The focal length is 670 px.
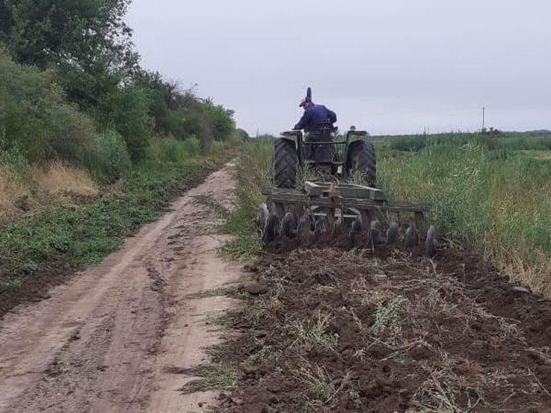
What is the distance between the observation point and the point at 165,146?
2932 centimetres

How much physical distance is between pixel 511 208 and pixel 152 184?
11.6 m

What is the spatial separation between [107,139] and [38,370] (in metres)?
15.7

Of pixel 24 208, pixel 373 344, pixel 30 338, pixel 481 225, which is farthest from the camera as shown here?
pixel 24 208

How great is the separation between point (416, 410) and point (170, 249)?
21.3 feet

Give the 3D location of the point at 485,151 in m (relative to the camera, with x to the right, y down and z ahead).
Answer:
(3.68, -0.97, 11.61)

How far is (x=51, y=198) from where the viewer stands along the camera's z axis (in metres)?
13.0

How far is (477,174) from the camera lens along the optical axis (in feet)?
28.9

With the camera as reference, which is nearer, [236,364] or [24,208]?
[236,364]

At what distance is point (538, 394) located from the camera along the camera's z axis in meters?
3.86

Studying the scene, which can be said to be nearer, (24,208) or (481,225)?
(481,225)

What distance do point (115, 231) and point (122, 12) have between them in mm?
15696

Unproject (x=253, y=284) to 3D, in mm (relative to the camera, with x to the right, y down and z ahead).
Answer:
(-237, 823, 7076)

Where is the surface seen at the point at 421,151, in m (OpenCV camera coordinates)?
(2.81, -1.05, 12.81)

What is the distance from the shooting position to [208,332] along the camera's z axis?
5.67 m

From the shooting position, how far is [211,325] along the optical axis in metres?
5.86

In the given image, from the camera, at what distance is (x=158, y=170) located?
2281 cm

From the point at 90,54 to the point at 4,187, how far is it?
1212 cm

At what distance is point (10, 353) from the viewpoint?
5350 mm

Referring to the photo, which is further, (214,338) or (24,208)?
(24,208)

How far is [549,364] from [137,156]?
20548 millimetres

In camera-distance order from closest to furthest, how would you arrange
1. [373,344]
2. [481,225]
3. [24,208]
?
[373,344]
[481,225]
[24,208]

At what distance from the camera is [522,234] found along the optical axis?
6.78 metres
